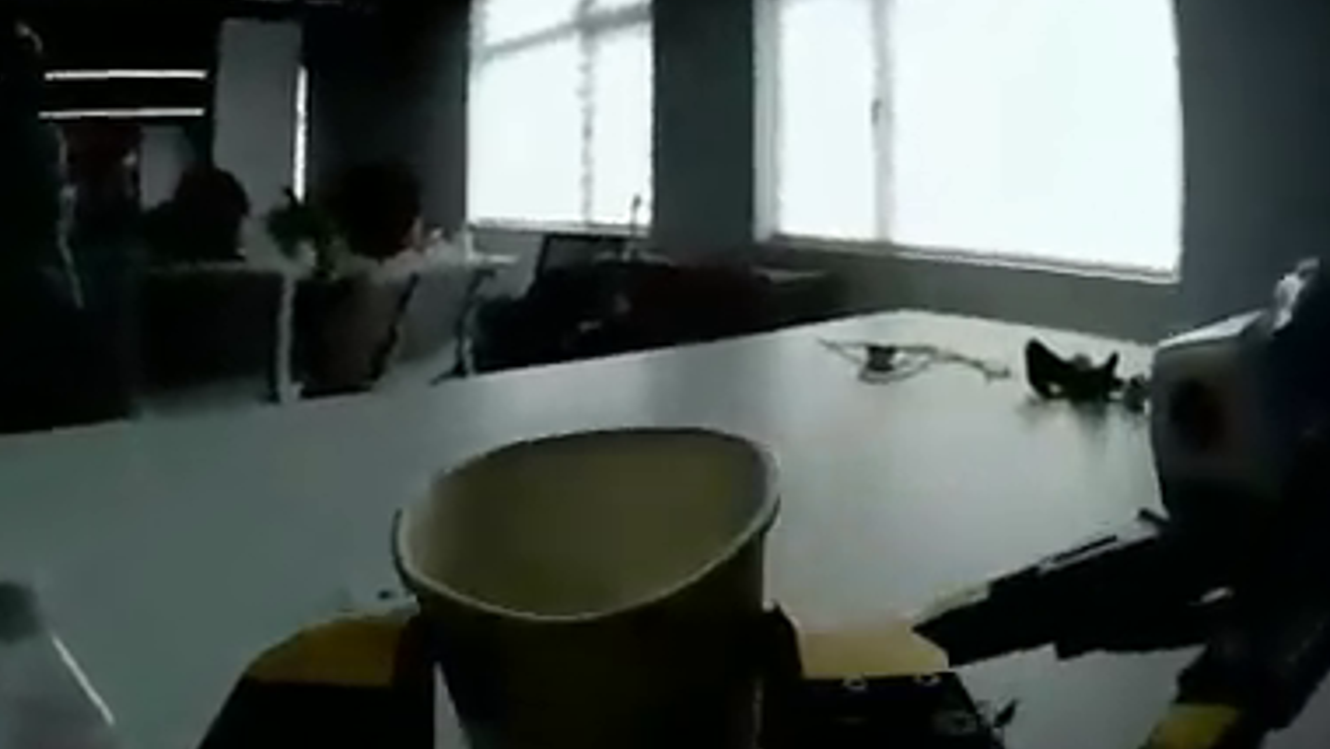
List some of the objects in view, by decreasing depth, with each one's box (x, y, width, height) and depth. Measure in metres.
- black cable: [819, 340, 193, 42], 1.288 m
- black plastic object: [1026, 340, 98, 66], 1.047 m

